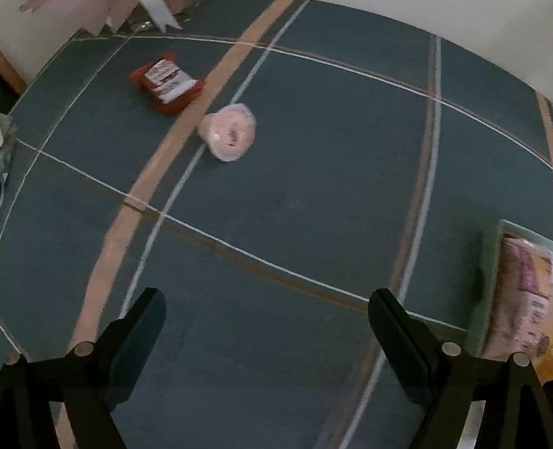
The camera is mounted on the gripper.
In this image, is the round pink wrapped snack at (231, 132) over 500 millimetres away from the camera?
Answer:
no
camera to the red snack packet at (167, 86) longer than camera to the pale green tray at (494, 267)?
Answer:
yes
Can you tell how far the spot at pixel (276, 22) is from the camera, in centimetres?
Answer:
Estimated at 28.2 centimetres.
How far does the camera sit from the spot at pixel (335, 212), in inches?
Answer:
Roughly 7.7 inches.
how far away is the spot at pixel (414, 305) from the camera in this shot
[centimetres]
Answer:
Approximately 17.1 centimetres.
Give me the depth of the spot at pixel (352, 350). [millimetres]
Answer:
About 162 millimetres.
